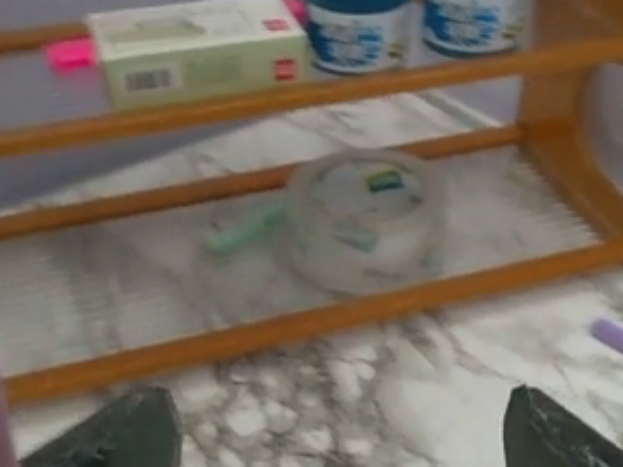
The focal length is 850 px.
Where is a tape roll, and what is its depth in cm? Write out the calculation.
Location: (367, 207)
Edges: (289, 222), (446, 222)
Size in pixels = 446 - 289 = 157 px
Real size: about 10.4 cm
Distance from the camera = focal length * real size / size in pixels = 850 * 10.4 / 157 = 56.3 cm
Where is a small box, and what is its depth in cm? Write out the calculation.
Location: (209, 48)
Edges: (99, 63), (305, 37)
Size in pixels = sqrt((305 - 99)^2 + (63 - 37)^2) = 208 px
Real size: about 11.3 cm
Distance from the camera = focal length * real size / size in pixels = 850 * 11.3 / 208 = 46.2 cm
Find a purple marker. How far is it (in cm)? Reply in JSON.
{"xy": [613, 335], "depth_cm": 55.9}
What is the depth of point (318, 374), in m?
0.534
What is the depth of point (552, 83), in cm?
66.2
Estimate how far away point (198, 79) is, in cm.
46.8
